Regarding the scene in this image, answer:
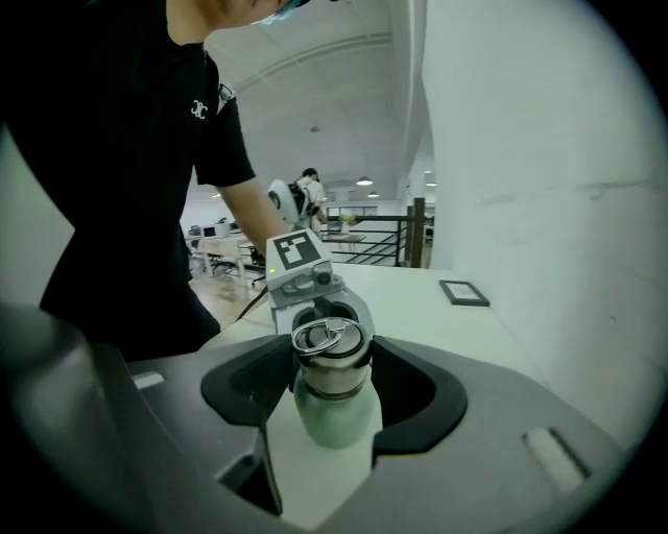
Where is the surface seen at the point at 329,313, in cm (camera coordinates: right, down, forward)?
(-0.6, 6.5, 19.2)

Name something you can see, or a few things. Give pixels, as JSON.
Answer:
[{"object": "steel lid", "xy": [333, 359]}]

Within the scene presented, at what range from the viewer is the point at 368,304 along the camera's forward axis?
0.41 m

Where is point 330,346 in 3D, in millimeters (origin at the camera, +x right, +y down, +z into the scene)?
(-2, 50, 86)

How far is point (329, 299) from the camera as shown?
19.6 centimetres

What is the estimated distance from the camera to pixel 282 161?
12.399ft

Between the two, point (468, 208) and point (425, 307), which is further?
point (468, 208)

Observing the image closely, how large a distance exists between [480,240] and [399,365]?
21.34 inches

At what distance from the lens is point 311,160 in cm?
389.0

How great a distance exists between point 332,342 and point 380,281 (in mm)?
487

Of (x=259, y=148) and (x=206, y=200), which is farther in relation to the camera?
(x=206, y=200)

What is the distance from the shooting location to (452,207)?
0.61 metres

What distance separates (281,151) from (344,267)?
4224 mm

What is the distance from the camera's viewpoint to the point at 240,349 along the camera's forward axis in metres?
0.06

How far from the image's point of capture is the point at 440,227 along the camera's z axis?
2.650ft

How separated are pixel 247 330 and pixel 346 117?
4.07 meters

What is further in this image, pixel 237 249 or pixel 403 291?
pixel 237 249

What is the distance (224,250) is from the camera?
9.694 ft
